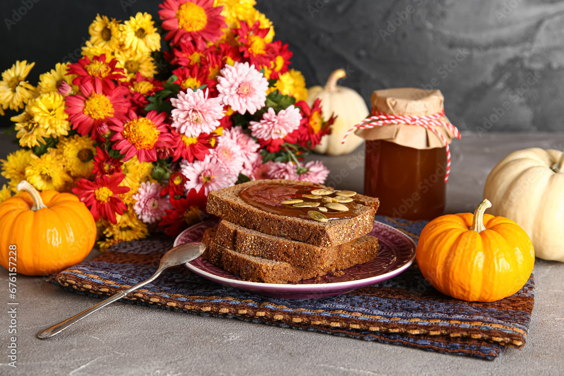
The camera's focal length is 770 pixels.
**I need the depth offset of the glass jar of jam at x=406, y=156 relative to the toast slice at x=282, y=268, please.
A. 0.137m
B. 0.269m
C. 1.038m
D. 0.529m**
A

**So how far away from us is the metal spoon in this picture?
A. 0.561m
B. 0.833m**
A

**Is the purple plate out past 0.7m from the camera?
A. No
B. Yes**
A

